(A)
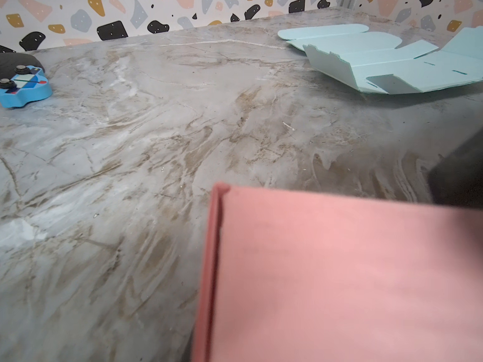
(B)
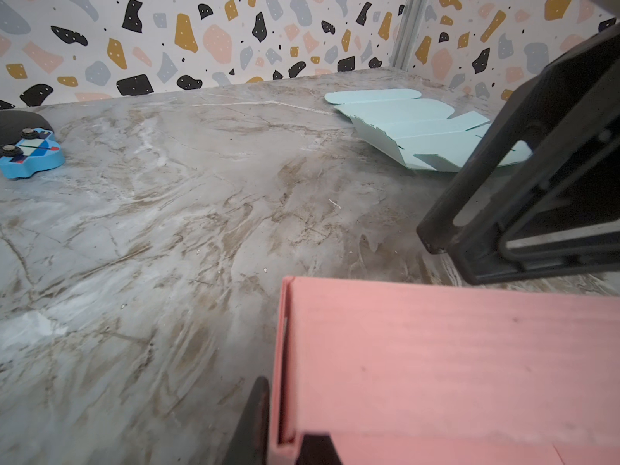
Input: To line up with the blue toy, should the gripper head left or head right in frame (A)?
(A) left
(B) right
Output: A
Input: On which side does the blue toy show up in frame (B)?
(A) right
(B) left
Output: B
